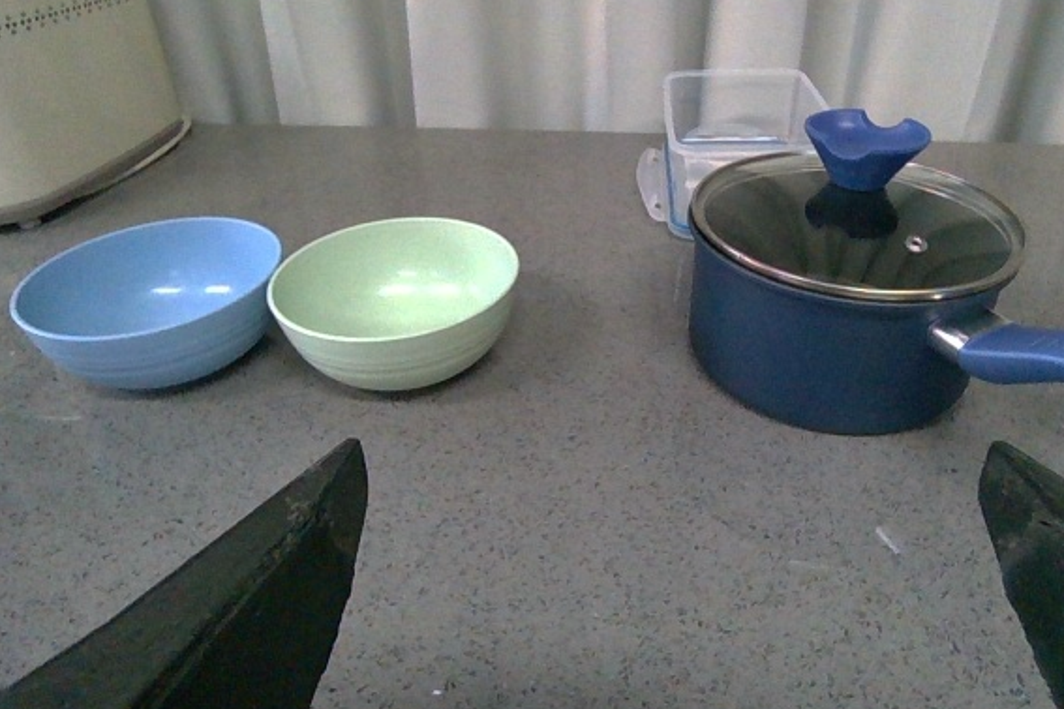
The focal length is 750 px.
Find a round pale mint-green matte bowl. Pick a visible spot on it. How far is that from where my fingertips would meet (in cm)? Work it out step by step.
Where the fingertips would meet: pixel (656, 459), depth: about 10.0 cm
Round pale mint-green matte bowl: pixel (395, 301), depth: about 46.4 cm
Ahead = object depth - fingertip depth = 46.4 - 10.0 = 36.4 cm
Right of the fingertips: about -13.4 cm
Down from the fingertips: about -1.7 cm
Straight-line distance = sqrt(ahead^2 + right^2 + down^2) = sqrt(36.4^2 + (-13.4)^2 + (-1.7)^2) = 38.8 cm
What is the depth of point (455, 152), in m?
0.723
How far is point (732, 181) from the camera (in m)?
0.428
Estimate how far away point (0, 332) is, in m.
0.458
